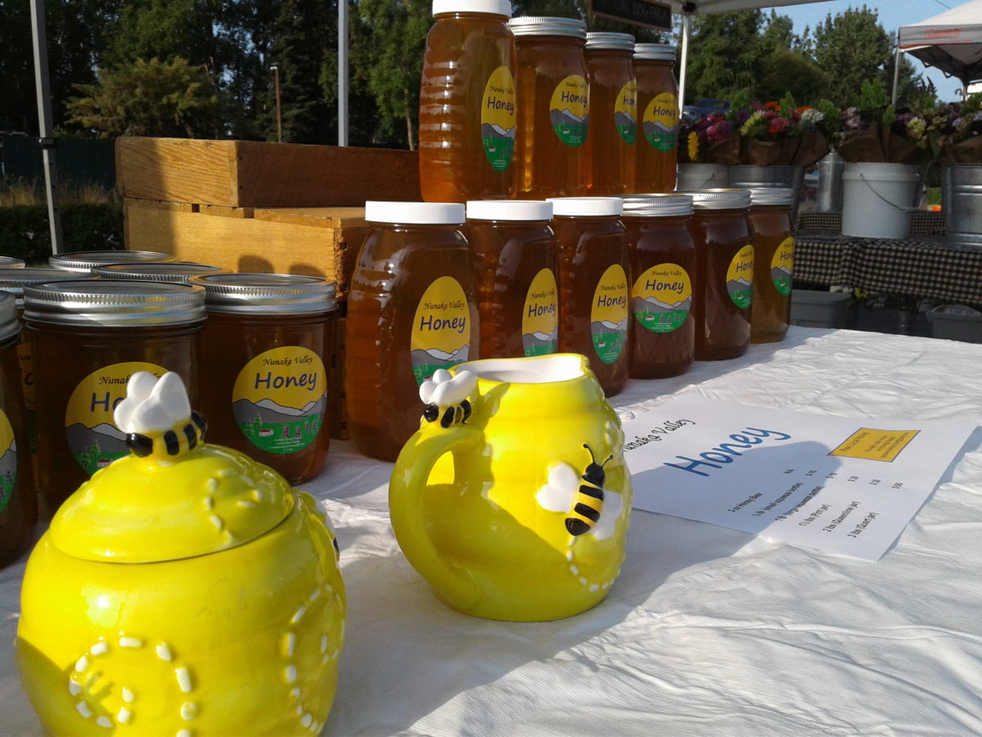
Set the gripper width for the ceramic honey pot lid at pixel 168,487: how wide is it in metres?
0.089m.
How wide should I open the fingers to get around the yellow ceramic honey pot at pixel 515,490 in metres?
0.122m.
The length of the white plastic jar lid at pixel 414,212 is what in metres?
0.060m.
The ceramic honey pot lid at pixel 168,487 vs the silver metal jar lid at pixel 112,303, which is nearer the lens?
The ceramic honey pot lid.
real length of the glass honey jar at pixel 406,318 in metres?
0.163m.
Work out how far the glass honey jar at pixel 406,318 is from the camera's viewpoint. Give it in metres.
0.813m.
Is the width of the glass honey jar at pixel 406,318 above 0.034m?
Yes.
